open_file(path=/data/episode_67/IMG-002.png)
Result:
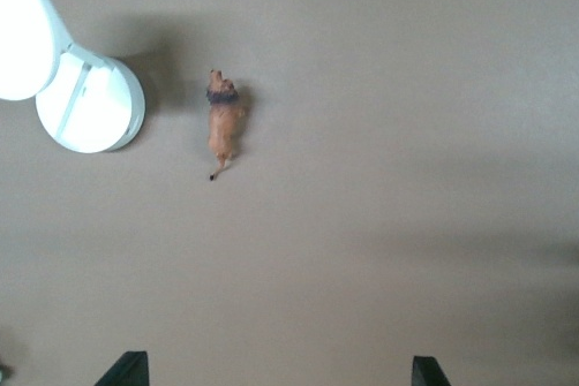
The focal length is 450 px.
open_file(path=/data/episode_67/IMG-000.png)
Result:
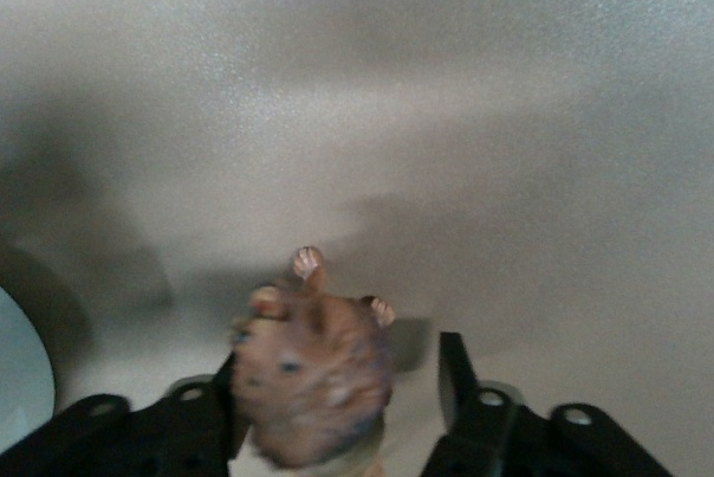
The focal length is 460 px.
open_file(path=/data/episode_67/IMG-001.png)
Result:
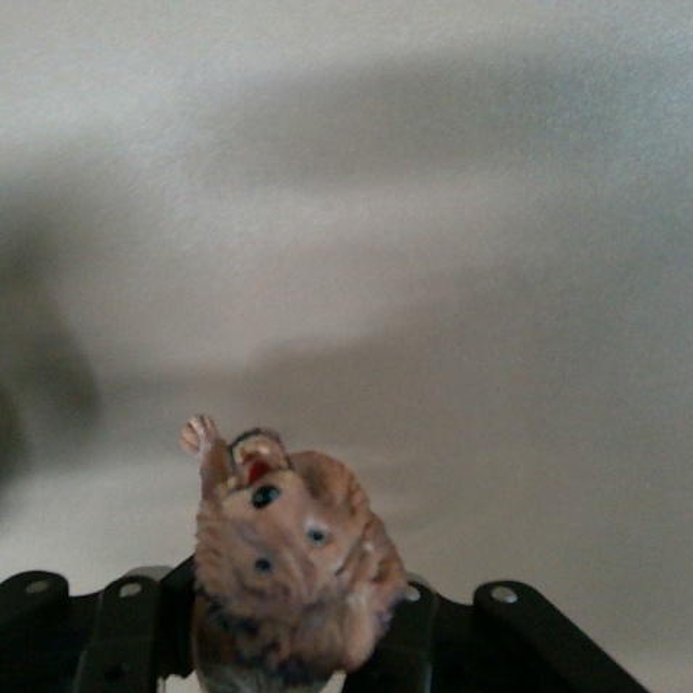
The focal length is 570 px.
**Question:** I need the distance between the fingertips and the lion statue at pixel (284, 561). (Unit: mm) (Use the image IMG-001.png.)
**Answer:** approximately 70 millimeters

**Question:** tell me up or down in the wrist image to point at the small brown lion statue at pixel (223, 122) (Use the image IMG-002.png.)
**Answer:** up

